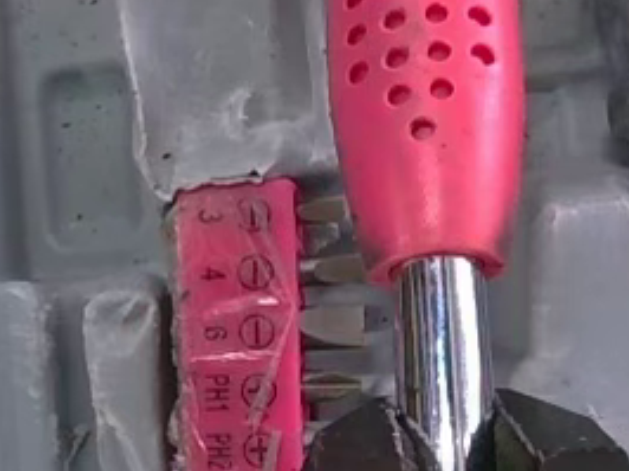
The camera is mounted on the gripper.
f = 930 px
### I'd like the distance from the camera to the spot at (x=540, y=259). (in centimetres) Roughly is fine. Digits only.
12

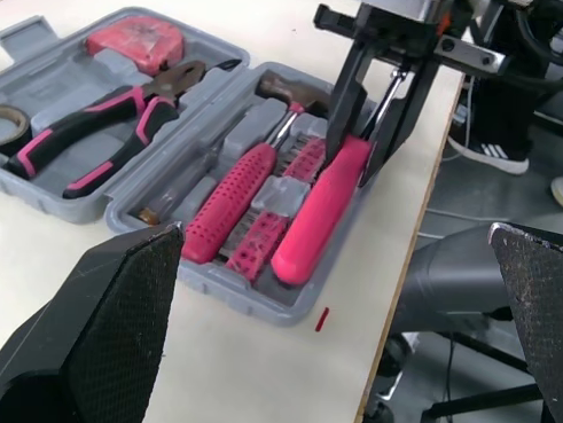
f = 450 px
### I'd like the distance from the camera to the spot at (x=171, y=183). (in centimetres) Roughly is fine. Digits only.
27

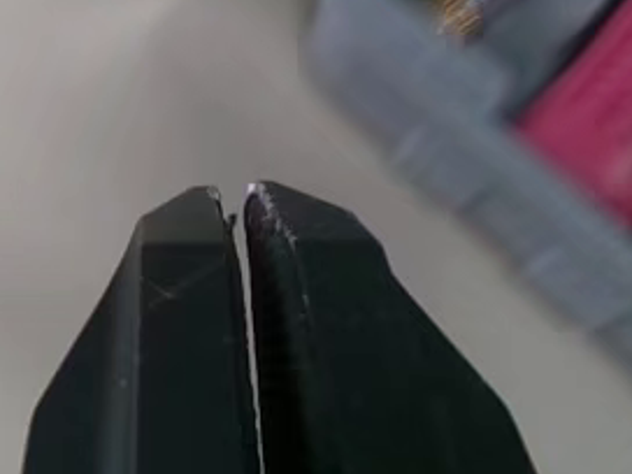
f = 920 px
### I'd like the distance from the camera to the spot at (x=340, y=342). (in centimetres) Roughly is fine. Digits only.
7

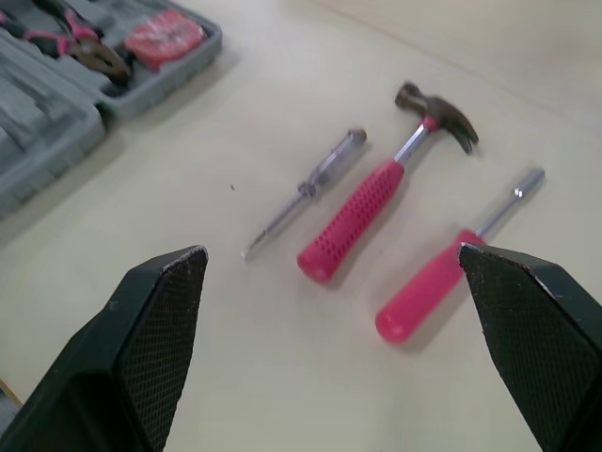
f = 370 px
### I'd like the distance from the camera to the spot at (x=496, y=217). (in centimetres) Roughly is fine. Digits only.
23

